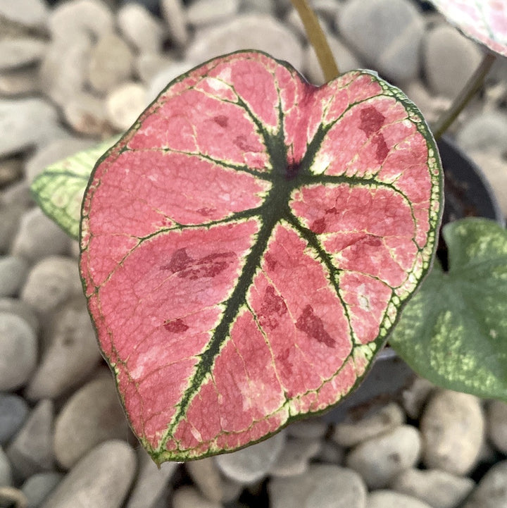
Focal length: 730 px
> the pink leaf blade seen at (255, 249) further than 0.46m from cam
no
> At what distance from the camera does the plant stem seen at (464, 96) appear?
The plant stem seen at (464, 96) sits about 24.7cm away.
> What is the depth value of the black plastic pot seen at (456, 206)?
28.6cm from the camera.
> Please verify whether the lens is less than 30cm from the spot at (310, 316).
yes
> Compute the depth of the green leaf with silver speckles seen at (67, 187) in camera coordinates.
Approximately 23.4cm.
